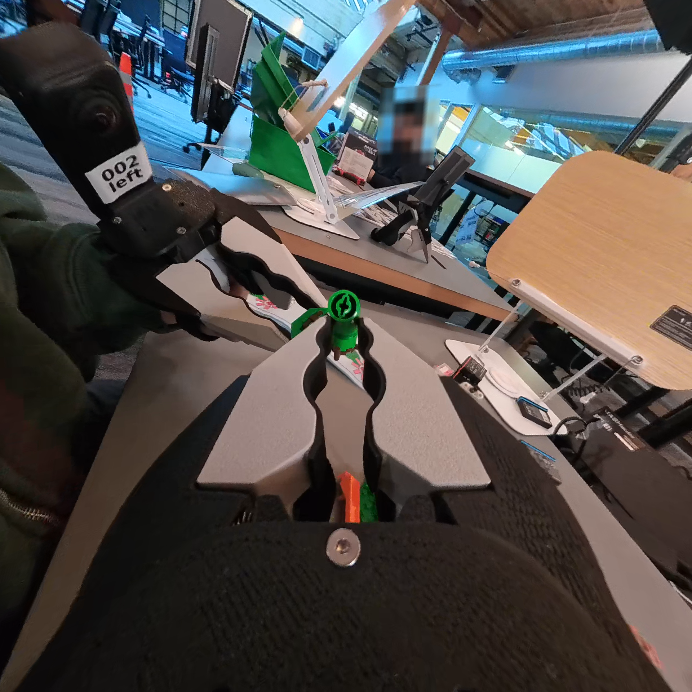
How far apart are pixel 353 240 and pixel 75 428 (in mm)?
523

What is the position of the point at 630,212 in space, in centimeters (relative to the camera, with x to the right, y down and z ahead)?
(41.4, -19.5, 42.3)

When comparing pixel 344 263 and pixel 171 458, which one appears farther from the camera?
pixel 344 263

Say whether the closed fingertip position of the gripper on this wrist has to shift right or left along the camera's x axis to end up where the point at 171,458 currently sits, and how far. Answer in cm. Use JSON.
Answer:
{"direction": "left", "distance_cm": 4.2}

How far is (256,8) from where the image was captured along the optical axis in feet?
16.075

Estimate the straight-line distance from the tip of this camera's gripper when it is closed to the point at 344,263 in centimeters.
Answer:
39.2

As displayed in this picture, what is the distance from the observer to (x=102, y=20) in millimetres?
2902

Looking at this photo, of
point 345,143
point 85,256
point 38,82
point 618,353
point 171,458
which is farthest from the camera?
point 345,143

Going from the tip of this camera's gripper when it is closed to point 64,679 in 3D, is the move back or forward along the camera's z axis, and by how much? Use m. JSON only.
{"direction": "back", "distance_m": 0.115}

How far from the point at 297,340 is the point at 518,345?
8.793 feet

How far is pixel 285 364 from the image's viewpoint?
0.331ft

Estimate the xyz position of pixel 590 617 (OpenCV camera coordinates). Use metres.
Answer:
(0.038, 0.042, 0.045)

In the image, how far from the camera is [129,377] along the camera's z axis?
25.2cm

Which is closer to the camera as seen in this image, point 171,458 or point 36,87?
point 171,458

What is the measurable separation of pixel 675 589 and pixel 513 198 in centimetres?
239.7

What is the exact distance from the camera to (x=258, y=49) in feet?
14.826

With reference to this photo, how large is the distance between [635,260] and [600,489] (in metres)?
0.370

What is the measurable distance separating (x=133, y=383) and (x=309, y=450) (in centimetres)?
24.9

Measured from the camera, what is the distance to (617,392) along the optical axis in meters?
2.433

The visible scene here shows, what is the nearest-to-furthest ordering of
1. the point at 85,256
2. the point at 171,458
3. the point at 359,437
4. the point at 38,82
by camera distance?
the point at 171,458 → the point at 38,82 → the point at 85,256 → the point at 359,437

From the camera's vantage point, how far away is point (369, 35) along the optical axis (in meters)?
0.402

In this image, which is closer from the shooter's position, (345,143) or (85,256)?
(85,256)

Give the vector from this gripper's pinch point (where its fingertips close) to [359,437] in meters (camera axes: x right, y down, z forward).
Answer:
(0.015, 0.111, 0.157)

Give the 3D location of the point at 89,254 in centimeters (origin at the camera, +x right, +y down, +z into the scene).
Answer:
(-17.7, -6.3, 20.0)

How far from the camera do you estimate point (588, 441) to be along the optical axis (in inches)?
20.26

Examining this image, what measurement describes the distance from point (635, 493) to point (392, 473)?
0.611 metres

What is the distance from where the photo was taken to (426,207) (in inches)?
66.91
